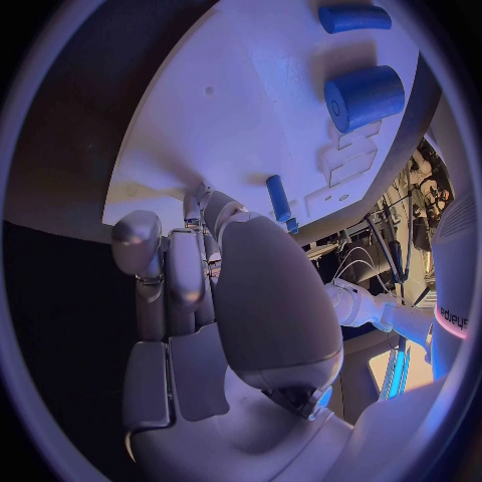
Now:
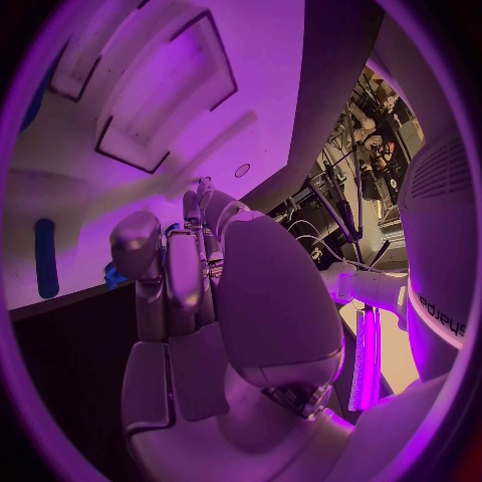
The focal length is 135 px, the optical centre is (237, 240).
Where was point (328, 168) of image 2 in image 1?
[386, 207]
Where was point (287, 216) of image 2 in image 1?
[338, 246]
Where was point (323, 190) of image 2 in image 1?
[378, 228]
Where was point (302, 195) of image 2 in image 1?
[356, 229]
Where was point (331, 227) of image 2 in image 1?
[382, 266]
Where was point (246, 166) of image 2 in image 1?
[345, 196]
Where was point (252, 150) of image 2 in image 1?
[352, 188]
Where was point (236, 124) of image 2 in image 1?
[354, 175]
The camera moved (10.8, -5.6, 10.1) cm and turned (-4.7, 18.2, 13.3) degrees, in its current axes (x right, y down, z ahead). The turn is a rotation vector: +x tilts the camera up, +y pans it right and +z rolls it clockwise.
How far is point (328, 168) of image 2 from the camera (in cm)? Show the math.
Same point in image 1: (386, 207)
Lens distortion: too large to triangulate
Depth by eye ≈ 57.8 cm
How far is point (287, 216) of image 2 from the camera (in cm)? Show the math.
Same point in image 1: (338, 246)
Lens distortion: too large to triangulate
Depth by eye ≈ 143.7 cm
